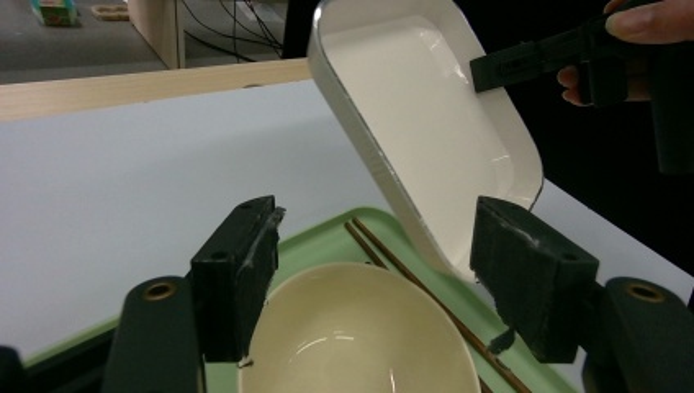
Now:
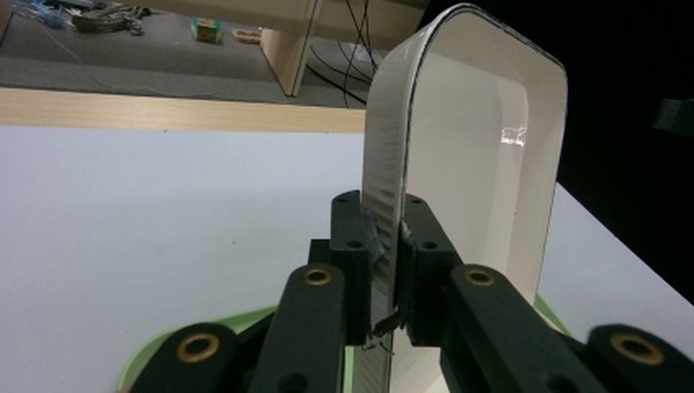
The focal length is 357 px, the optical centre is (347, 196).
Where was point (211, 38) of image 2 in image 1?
[65, 21]
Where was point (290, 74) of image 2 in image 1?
[170, 47]
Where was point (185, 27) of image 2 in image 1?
[26, 12]
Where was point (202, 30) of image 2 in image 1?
[48, 12]
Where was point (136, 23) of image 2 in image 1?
out of view
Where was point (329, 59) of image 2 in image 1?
[215, 24]
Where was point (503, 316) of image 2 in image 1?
on the gripper
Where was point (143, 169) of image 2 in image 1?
out of view
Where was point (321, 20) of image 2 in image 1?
out of view
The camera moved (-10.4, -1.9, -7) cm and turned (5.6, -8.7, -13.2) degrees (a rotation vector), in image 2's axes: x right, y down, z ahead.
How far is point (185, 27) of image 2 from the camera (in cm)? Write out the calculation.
Match in image 1: (26, 12)
Lens distortion: small
Corrected for the turn = (26, 12) rotated by (-5.6, 8.7, 13.2) degrees = (162, 18)
Parallax in x = 162 − 185 = -23 px
Pixels from centre = 162 − 347 = -185 px
Depth = (focal length × move right − pixels from centre × move ahead) / parallax = (357 × (-10.4) − (-185) × (-7)) / (-23) = (-3712.8 − 1295) / (-23) = -5007.8 / (-23) = 217.7 cm
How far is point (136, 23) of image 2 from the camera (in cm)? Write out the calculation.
Match in image 1: out of view, so can't triangulate
Depth by eye ≈ 193.5 cm
